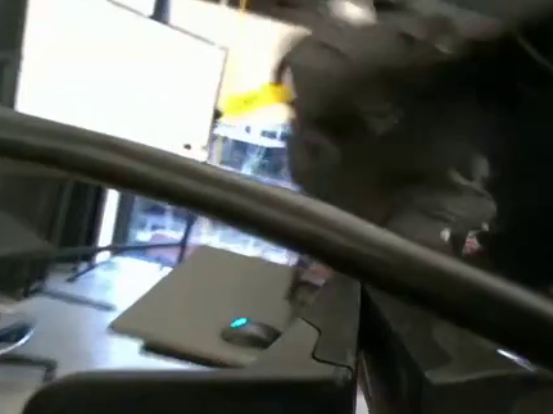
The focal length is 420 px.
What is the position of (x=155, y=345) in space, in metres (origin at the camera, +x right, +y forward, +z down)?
(-0.218, 0.777, 0.253)

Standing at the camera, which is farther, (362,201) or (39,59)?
(39,59)

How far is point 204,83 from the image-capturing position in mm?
2909

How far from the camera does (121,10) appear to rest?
2.382m

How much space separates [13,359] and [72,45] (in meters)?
1.555

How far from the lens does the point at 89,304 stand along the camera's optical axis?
267.7 centimetres

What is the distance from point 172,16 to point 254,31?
600mm

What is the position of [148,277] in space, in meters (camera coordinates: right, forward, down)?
(-0.946, 3.190, 0.528)

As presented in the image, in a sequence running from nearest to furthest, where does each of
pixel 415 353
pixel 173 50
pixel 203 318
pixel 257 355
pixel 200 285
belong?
pixel 415 353 → pixel 257 355 → pixel 203 318 → pixel 200 285 → pixel 173 50

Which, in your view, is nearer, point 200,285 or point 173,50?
point 200,285

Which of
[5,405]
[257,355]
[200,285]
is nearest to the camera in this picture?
[257,355]

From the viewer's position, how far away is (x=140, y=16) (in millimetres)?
2470

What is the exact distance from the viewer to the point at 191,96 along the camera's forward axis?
112.84 inches

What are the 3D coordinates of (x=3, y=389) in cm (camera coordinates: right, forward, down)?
(-112.3, 181.2, 75.4)

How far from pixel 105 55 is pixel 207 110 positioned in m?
0.770

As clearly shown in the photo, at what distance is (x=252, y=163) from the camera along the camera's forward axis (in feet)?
10.594

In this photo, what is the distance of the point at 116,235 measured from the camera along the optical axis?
3.124 metres

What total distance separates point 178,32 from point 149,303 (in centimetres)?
221.4

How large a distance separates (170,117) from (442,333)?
2.896 m

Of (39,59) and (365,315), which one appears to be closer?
(365,315)

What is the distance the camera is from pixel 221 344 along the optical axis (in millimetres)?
799

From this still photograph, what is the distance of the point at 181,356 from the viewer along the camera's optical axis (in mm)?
772

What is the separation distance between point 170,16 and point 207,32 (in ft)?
0.944
